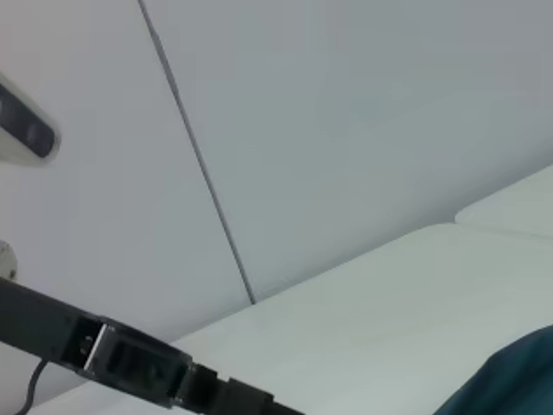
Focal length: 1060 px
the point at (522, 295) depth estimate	678 mm
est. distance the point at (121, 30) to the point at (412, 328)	323 mm
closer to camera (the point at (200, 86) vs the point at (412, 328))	The point at (412, 328)
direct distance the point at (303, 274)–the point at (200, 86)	179 mm
